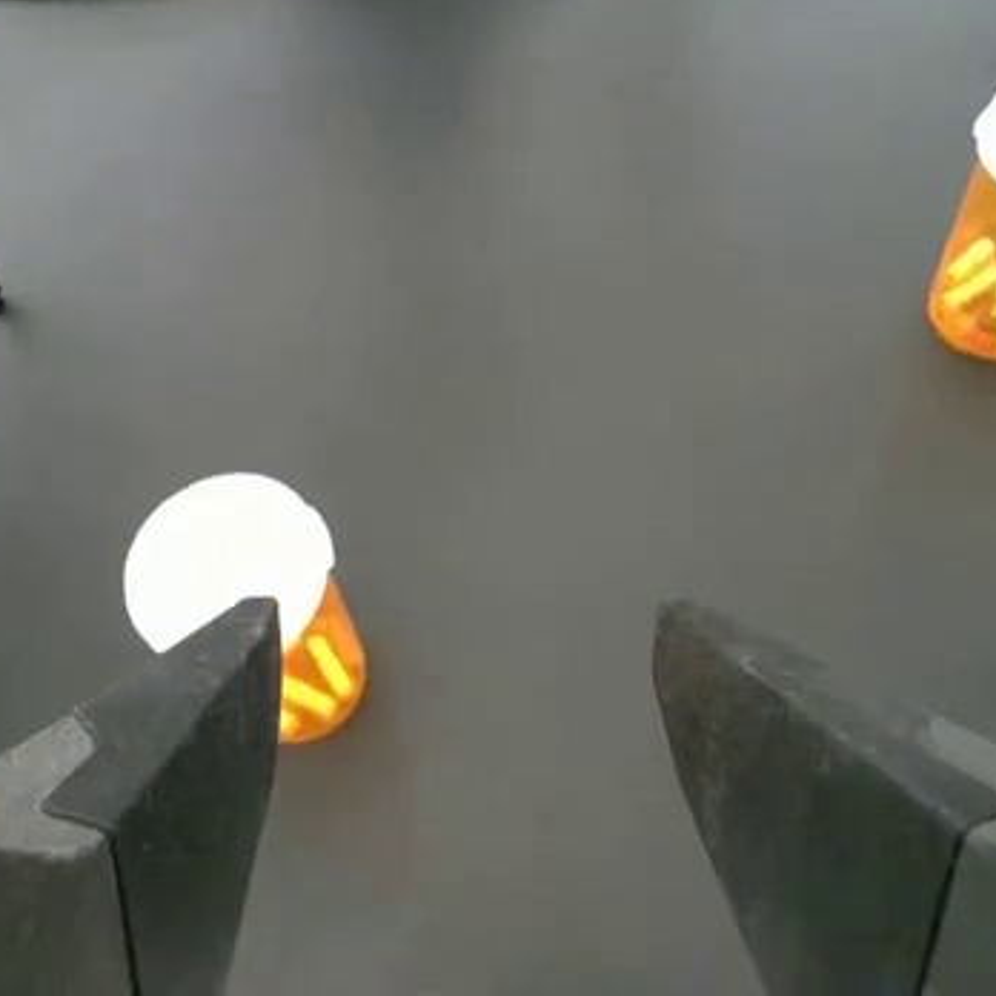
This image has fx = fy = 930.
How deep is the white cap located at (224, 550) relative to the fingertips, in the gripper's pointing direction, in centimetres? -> 9.2 centimetres
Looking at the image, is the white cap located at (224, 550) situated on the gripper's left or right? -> left
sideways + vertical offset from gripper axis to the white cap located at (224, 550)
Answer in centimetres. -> left: 4.5 centimetres / down: 2.7 centimetres
